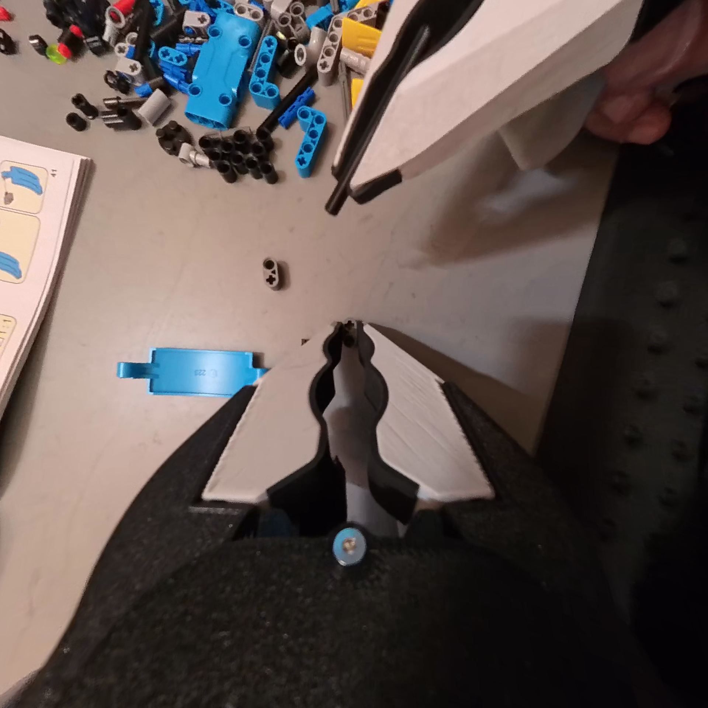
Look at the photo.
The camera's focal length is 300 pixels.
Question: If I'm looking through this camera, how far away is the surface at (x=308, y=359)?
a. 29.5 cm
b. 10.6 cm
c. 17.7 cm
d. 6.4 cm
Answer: b

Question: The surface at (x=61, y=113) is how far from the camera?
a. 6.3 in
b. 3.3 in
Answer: a

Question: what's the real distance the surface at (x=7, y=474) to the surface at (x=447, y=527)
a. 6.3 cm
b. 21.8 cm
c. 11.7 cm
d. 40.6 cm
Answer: b

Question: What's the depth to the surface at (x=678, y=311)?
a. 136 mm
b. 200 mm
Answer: a

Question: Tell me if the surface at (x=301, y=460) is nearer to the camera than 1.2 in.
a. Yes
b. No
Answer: b

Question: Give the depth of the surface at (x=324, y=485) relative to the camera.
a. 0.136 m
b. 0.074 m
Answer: b

